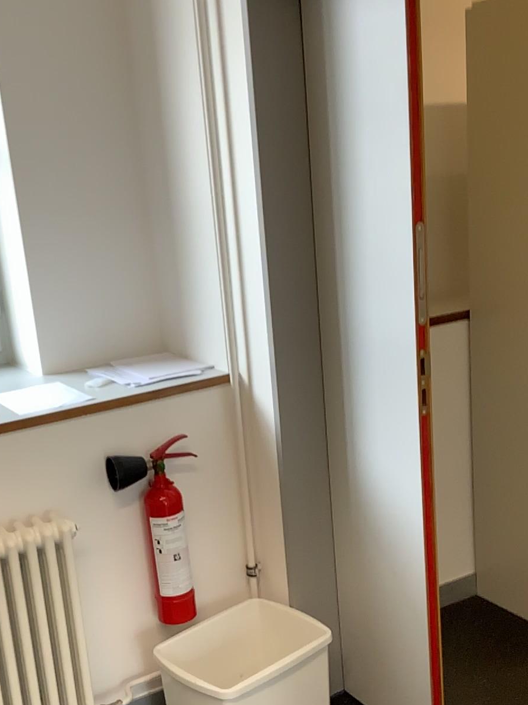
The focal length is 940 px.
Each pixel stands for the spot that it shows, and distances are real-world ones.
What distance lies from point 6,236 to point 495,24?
154 cm

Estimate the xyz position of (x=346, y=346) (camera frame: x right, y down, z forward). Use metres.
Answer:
(0.21, -0.01, 2.42)

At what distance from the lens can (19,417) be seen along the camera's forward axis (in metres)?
2.38

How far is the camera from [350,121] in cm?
222

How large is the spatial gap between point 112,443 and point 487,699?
1273 millimetres

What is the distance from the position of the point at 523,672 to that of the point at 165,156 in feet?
6.03

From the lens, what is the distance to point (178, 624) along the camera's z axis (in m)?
2.59

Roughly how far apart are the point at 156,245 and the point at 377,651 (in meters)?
1.35

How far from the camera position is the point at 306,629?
2599 mm

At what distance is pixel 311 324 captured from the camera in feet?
8.06

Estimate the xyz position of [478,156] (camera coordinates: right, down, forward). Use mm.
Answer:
(645, -587, 2914)

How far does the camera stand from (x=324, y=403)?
249cm

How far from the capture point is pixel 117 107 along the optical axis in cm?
286

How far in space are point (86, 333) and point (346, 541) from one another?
1.03 m

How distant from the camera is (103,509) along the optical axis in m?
2.51

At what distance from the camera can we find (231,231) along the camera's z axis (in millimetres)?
2538

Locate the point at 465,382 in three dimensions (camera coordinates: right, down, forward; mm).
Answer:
(661, 98, 3140)

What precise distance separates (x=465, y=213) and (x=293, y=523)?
1.22 meters
